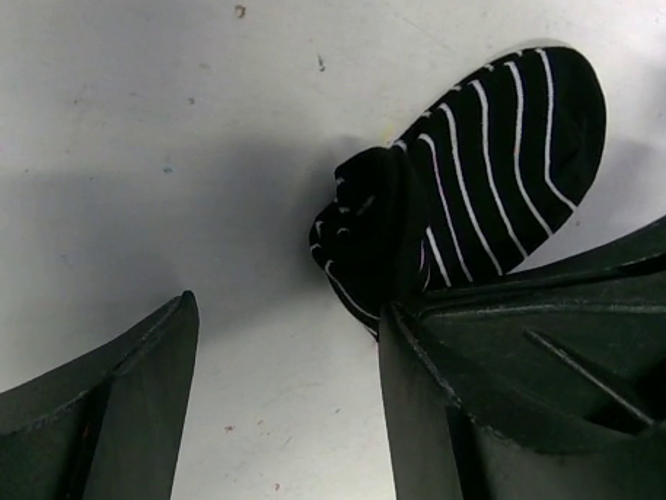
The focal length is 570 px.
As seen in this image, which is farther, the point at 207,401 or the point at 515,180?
the point at 515,180

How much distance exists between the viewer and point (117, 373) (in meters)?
0.09

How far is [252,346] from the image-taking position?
176 mm

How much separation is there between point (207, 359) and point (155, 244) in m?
0.04

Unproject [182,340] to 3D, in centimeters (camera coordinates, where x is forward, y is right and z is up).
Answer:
(13.1, -3.5, -2.1)

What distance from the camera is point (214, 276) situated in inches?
6.16

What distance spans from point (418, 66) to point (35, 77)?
0.330 ft

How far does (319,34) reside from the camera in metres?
0.14

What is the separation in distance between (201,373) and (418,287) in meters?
0.07

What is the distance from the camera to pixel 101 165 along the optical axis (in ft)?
0.41

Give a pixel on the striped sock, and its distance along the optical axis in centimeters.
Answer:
(487, 169), 18.8 centimeters

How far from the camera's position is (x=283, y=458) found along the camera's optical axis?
0.21 metres

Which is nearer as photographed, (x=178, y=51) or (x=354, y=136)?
(x=178, y=51)

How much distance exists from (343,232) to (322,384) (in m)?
0.07

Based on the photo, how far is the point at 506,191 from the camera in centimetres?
19.6

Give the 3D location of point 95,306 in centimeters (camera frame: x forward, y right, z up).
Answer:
(14.1, -6.0, -1.4)

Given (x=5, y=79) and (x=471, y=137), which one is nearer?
(x=5, y=79)

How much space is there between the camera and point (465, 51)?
17.0cm
